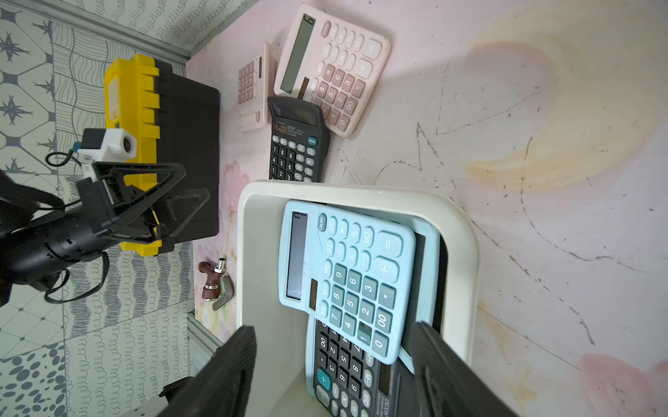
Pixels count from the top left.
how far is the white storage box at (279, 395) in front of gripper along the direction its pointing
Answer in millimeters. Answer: 98 millimeters.
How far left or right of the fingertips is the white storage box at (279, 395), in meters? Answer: 0.066 meters left.
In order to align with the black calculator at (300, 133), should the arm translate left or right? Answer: Left.
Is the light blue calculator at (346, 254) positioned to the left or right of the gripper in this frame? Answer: Right.
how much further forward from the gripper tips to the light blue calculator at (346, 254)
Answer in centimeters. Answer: 12.3 centimeters.
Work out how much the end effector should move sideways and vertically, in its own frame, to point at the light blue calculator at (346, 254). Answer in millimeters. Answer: 14 millimeters right, 56 millimeters down.
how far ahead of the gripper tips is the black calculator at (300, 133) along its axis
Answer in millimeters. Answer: 294 millimeters.
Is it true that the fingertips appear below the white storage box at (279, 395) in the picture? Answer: No.
